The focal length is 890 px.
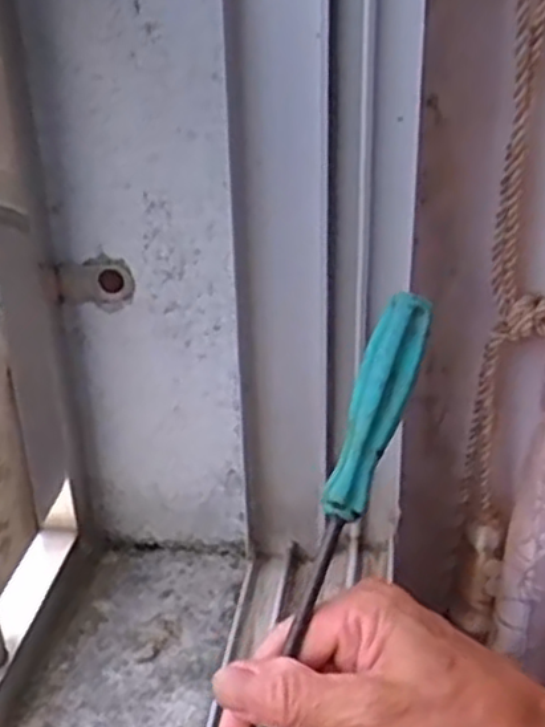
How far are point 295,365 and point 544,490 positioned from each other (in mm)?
170

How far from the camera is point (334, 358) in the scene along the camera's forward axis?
457 millimetres

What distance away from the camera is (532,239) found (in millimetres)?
472

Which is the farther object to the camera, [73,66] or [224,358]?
[224,358]

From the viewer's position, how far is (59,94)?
44.1 cm

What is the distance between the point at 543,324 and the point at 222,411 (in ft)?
0.62

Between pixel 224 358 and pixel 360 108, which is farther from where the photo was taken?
pixel 224 358

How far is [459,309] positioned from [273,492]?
0.15 m

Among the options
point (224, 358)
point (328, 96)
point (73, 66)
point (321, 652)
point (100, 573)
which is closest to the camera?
point (321, 652)

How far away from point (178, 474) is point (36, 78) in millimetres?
239

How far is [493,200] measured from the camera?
0.48 metres

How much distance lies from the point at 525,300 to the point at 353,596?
0.23 meters

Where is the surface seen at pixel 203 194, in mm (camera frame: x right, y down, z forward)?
(-35, -86, 453)

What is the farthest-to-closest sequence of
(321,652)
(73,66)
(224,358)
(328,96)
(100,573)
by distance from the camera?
(100,573)
(224,358)
(73,66)
(328,96)
(321,652)

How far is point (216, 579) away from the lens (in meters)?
0.54

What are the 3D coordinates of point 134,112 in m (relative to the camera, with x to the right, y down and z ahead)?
(-0.068, -0.124, 0.441)

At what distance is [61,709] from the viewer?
1.504ft

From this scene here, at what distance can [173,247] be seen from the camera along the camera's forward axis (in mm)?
471

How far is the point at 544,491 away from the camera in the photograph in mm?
515

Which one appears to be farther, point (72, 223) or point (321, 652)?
point (72, 223)

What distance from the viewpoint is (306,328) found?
453 mm

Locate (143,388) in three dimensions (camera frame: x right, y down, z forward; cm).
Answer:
(-7.5, 1.4, 51.6)

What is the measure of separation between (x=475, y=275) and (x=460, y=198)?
0.148ft
